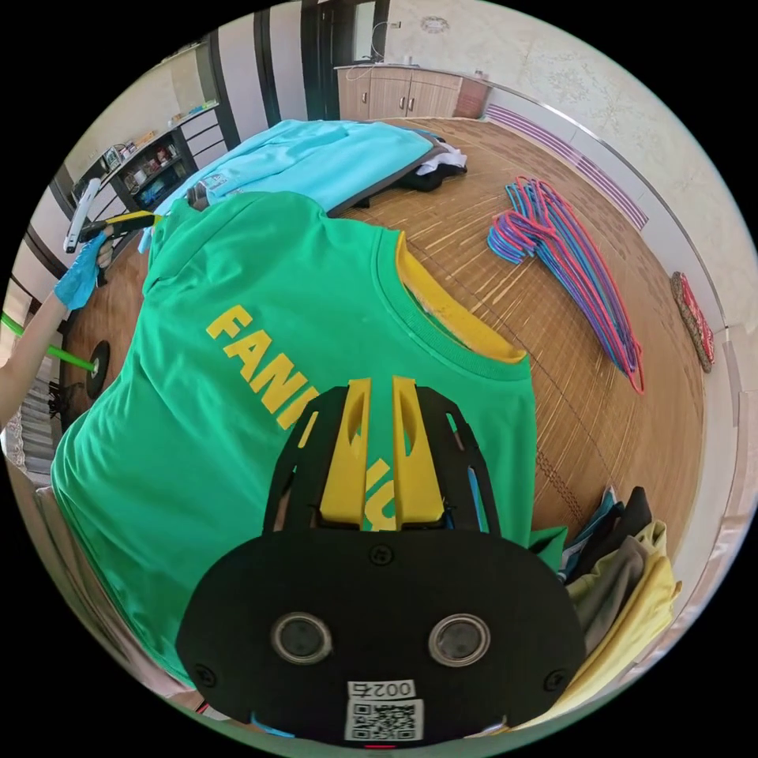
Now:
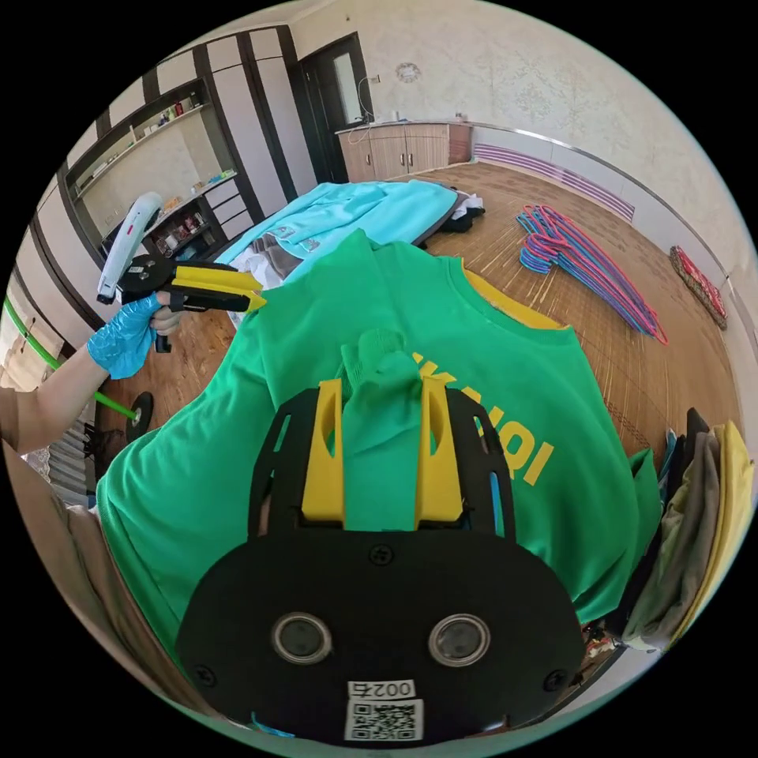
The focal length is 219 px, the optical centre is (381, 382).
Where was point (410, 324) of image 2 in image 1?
[299, 321]
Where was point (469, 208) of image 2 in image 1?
[442, 164]
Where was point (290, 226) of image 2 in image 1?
[224, 173]
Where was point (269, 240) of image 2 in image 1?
[200, 191]
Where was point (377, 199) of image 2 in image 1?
[332, 141]
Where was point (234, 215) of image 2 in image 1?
[208, 146]
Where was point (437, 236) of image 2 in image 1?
[388, 192]
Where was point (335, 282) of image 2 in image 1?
[223, 261]
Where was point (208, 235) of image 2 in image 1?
[179, 167]
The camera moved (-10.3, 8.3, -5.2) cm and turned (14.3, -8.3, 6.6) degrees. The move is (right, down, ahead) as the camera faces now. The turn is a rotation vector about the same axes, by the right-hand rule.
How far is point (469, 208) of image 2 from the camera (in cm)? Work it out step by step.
In image 1: (442, 164)
Lens distortion: too large to triangulate
Depth by eye ≈ 47.6 cm
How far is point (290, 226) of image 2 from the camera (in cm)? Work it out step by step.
In image 1: (224, 173)
Lens distortion: too large to triangulate
Depth by eye ≈ 48.9 cm
